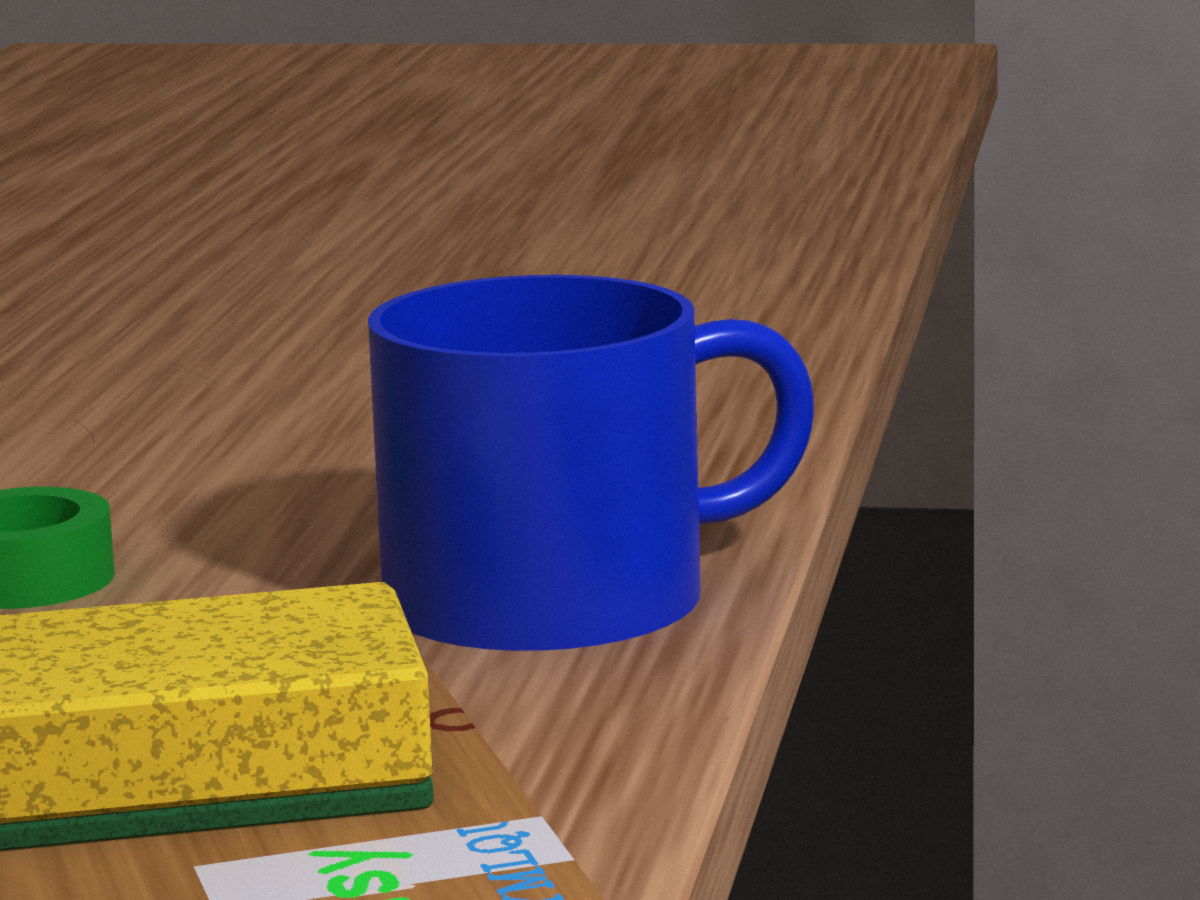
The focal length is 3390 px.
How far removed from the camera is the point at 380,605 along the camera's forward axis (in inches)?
30.96

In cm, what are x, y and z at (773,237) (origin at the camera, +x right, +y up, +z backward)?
(6.6, 8.1, -128.5)

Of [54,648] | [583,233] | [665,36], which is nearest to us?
[54,648]

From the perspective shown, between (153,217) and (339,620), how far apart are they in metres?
0.601

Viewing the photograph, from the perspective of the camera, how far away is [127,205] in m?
1.375

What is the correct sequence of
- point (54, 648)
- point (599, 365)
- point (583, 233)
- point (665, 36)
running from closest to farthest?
point (54, 648), point (599, 365), point (583, 233), point (665, 36)

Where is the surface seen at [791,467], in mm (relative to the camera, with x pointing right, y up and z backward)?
(51, -5, -906)

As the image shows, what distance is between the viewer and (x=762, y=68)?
5.342 ft

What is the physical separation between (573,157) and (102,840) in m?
0.735

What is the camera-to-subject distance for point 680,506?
0.866 metres

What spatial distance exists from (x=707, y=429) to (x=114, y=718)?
0.342 m

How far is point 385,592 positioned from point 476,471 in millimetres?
59

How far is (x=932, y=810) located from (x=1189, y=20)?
1.050 meters

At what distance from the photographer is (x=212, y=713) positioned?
738 millimetres

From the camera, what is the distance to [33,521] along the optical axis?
932 millimetres

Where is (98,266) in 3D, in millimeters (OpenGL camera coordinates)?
(-188, 69, -1273)

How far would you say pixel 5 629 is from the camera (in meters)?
0.778

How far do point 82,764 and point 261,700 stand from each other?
0.134ft

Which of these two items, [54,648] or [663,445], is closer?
[54,648]

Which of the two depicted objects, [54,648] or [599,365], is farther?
[599,365]

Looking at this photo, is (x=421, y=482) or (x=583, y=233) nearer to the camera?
(x=421, y=482)

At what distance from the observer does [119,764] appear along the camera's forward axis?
737mm

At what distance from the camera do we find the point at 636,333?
903mm
